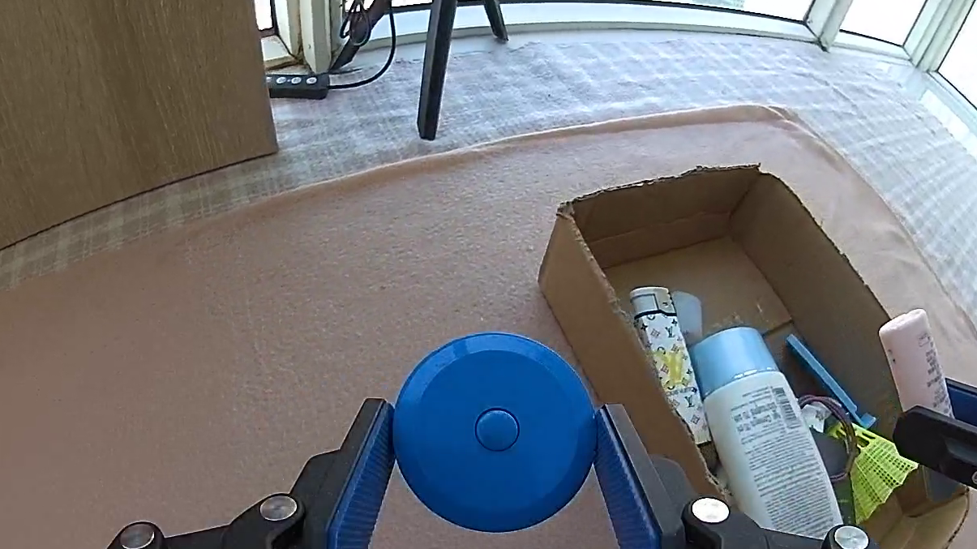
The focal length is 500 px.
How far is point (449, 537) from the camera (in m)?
0.201
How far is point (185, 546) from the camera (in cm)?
6.7
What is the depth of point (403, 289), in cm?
27.8
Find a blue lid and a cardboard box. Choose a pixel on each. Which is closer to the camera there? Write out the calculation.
Blue lid: at (493, 421), depth ≈ 11.3 cm
Cardboard box: at (723, 234), depth ≈ 33.2 cm
Compare the depths: 11.3 < 33.2
Answer: blue lid
